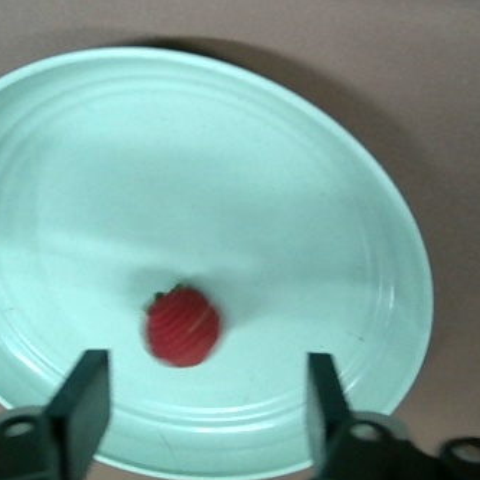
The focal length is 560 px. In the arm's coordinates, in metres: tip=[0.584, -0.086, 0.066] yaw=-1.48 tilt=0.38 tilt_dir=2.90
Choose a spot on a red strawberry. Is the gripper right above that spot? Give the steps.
Red strawberry: pixel (185, 320)
Spot straight below the gripper: (237, 272)
Gap right in the image ≈ -0.021 m
Gap up in the image ≈ -0.017 m
Image right, in the arm's axes = (cos(yaw), sin(yaw)) = (cos(-1.48), sin(-1.48)) = (0.091, -0.996)
Image up, in the arm's axes = (-sin(yaw), cos(yaw)) = (0.996, 0.091)
Move = gap right * image right + gap up * image up = -0.021 * (0.091, -0.996) + (-0.017) * (0.996, 0.091) = (-0.019, 0.019) m
Target = tip + move = (0.584, -0.086) + (-0.019, 0.019) = (0.565, -0.067) m
Distance to move = sqrt((-0.019)^2 + 0.019^2) = 0.027 m
Lined up (within 0.02 m)? 0.027 >= 0.02, so no
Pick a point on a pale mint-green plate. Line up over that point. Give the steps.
Pale mint-green plate: pixel (104, 176)
Spot straight below the gripper: (237, 272)
Gap right in the image ≈ -0.051 m
Gap up in the image ≈ 0.040 m
Image right, in the arm's axes = (cos(yaw), sin(yaw)) = (cos(-1.48), sin(-1.48)) = (0.091, -0.996)
Image up, in the arm's axes = (-sin(yaw), cos(yaw)) = (0.996, 0.091)
Move = gap right * image right + gap up * image up = -0.051 * (0.091, -0.996) + 0.040 * (0.996, 0.091) = (0.035, 0.054) m
Target = tip + move = (0.584, -0.086) + (0.035, 0.054) = (0.619, -0.032) m
Distance to move = sqrt(0.035^2 + 0.054^2) = 0.064 m
Lined up before the move (within 0.02 m)? 0.064 >= 0.02, so no
